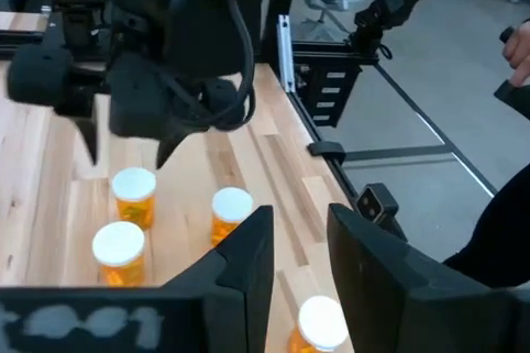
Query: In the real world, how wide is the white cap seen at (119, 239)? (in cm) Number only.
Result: 4.5
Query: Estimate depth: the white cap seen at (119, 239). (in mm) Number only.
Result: 332
